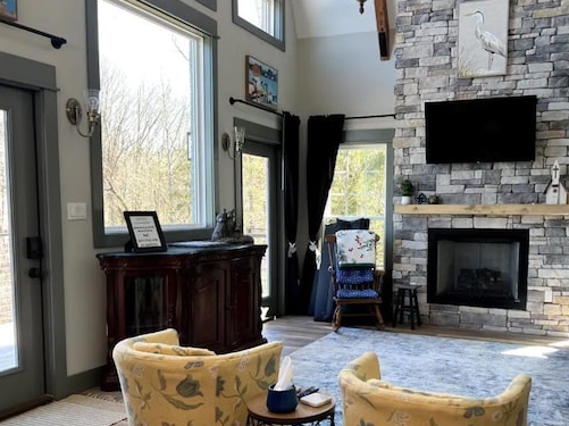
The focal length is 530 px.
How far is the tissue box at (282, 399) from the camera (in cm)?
219.7
